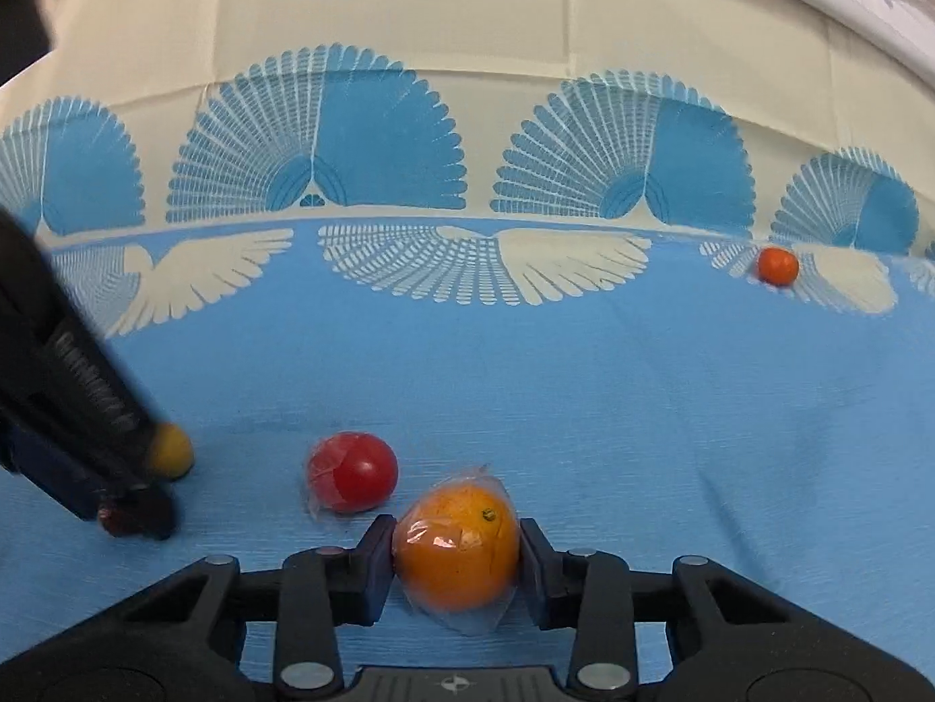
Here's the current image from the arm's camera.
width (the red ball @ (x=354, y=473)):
0.033 meters
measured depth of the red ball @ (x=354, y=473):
0.170 meters
